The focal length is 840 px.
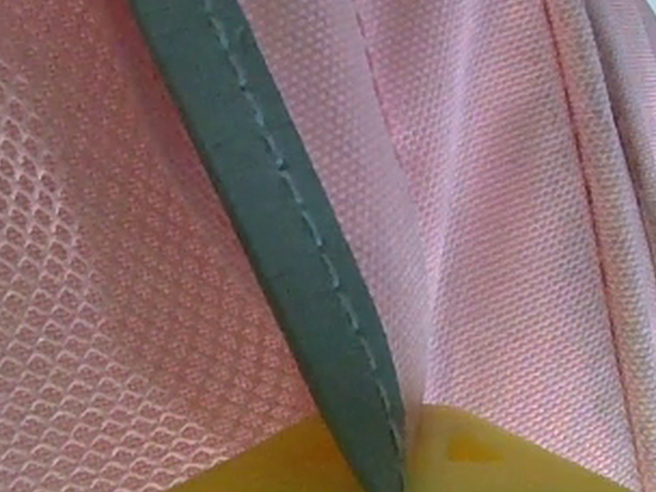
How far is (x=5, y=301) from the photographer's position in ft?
0.373

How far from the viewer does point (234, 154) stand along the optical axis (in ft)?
0.262

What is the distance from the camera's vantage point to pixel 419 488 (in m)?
0.075

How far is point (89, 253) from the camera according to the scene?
11.5 centimetres

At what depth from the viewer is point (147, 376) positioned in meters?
0.118

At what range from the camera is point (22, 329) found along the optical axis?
0.376 feet

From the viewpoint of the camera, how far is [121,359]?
0.386 feet

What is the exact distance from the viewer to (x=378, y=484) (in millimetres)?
79

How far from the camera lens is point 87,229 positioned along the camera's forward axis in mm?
114

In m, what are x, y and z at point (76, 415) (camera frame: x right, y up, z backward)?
(-0.033, -0.022, -0.117)
